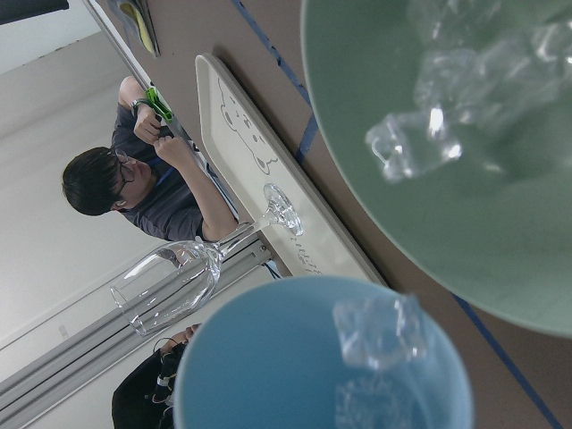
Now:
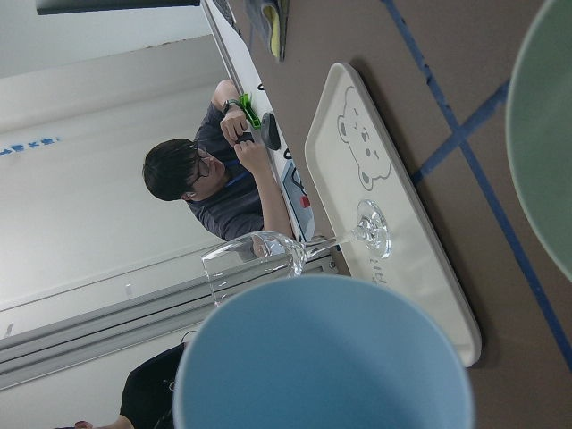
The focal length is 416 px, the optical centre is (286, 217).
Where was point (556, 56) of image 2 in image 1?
[339, 40]
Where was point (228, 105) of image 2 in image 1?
[135, 103]
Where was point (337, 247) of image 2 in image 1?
[260, 231]
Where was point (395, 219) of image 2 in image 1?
[296, 198]
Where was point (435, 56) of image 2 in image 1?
[276, 37]
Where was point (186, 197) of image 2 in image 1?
[116, 207]
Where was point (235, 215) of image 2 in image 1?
[172, 214]
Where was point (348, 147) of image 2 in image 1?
[238, 135]
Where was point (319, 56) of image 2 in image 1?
[186, 48]
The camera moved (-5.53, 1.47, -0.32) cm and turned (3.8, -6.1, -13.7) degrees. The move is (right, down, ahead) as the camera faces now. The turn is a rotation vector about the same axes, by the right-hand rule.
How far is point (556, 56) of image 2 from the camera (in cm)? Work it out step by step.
In image 1: (339, 40)
Lens distortion: small
Without the rotation = (339, 40) rotated by (-3.8, 6.1, 13.7) degrees = (420, 90)
Parallax in x = 420 − 556 = -136 px
Pixels from centre = 420 − 286 = 134 px
Depth = (focal length × move right − pixels from centre × move ahead) ÷ parallax = (416 × (-5.53) − 134 × (-0.32)) ÷ (-136) = (-2300.48 − (-42.88)) ÷ (-136) = -2257.6 ÷ (-136) = 16.6 cm
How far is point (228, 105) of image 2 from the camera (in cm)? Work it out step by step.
In image 1: (135, 103)
Lens distortion: small
Without the rotation = (135, 103) rotated by (-3.8, 6.1, 13.7) degrees = (211, 109)
Parallax in x = 211 − 228 = -17 px
Pixels from centre = 211 − 286 = -75 px
Depth = (focal length × move right − pixels from centre × move ahead) ÷ parallax = (416 × (-5.53) − (-75) × (-0.32)) ÷ (-17) = (-2300.48 − 24) ÷ (-17) = -2324.48 ÷ (-17) = 136.7 cm
